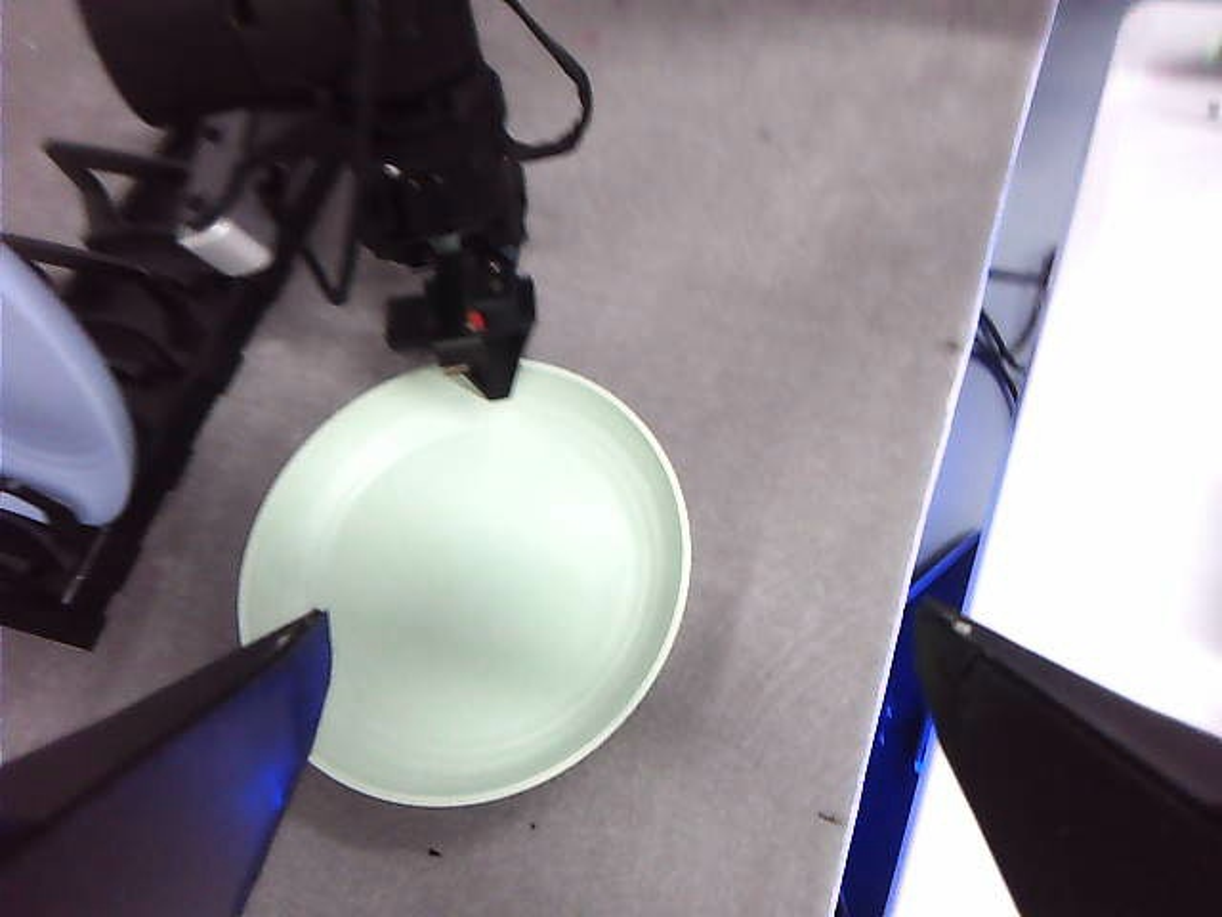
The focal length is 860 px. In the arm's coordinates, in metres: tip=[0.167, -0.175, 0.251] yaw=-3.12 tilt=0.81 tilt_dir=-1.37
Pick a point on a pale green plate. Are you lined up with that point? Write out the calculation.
Pale green plate: pixel (468, 575)
Spot straight below the gripper: (739, 778)
Error right in the picture ≈ -0.116 m
Error up in the picture ≈ 0.089 m
Picture right, in the arm's axes = (cos(yaw), sin(yaw)) = (cos(-3.12), sin(-3.12)) = (-1.000, -0.022)
Picture up, in the arm's axes = (-sin(yaw), cos(yaw)) = (0.022, -1.000)
Move = error right * picture right + error up * picture up = -0.116 * (-1.000, -0.022) + 0.089 * (0.022, -1.000) = (0.118, -0.086) m
Goal = tip + move = (0.167, -0.175) + (0.118, -0.086) = (0.285, -0.261) m
Distance to move = sqrt(0.118^2 + (-0.086)^2) = 0.146 m
Lined up (within 0.02 m)? 0.146 >= 0.02, so no
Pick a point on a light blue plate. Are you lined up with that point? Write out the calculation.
Light blue plate: pixel (58, 383)
Spot straight below the gripper: (739, 778)
Error right in the picture ≈ -0.252 m
Error up in the picture ≈ 0.144 m
Picture right, in the arm's axes = (cos(yaw), sin(yaw)) = (cos(-3.12), sin(-3.12)) = (-1.000, -0.022)
Picture up, in the arm's axes = (-sin(yaw), cos(yaw)) = (0.022, -1.000)
Move = error right * picture right + error up * picture up = -0.252 * (-1.000, -0.022) + 0.144 * (0.022, -1.000) = (0.255, -0.138) m
Goal = tip + move = (0.167, -0.175) + (0.255, -0.138) = (0.422, -0.313) m
Distance to move = sqrt(0.255^2 + (-0.138)^2) = 0.290 m
Lined up (within 0.02 m)? 0.290 >= 0.02, so no
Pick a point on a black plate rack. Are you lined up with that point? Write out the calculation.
Black plate rack: pixel (134, 308)
Spot straight below the gripper: (739, 778)
Error right in the picture ≈ -0.290 m
Error up in the picture ≈ 0.230 m
Picture right, in the arm's axes = (cos(yaw), sin(yaw)) = (cos(-3.12), sin(-3.12)) = (-1.000, -0.022)
Picture up, in the arm's axes = (-sin(yaw), cos(yaw)) = (0.022, -1.000)
Move = error right * picture right + error up * picture up = -0.290 * (-1.000, -0.022) + 0.230 * (0.022, -1.000) = (0.295, -0.224) m
Goal = tip + move = (0.167, -0.175) + (0.295, -0.224) = (0.462, -0.399) m
Distance to move = sqrt(0.295^2 + (-0.224)^2) = 0.370 m
Lined up (within 0.02 m)? 0.370 >= 0.02, so no
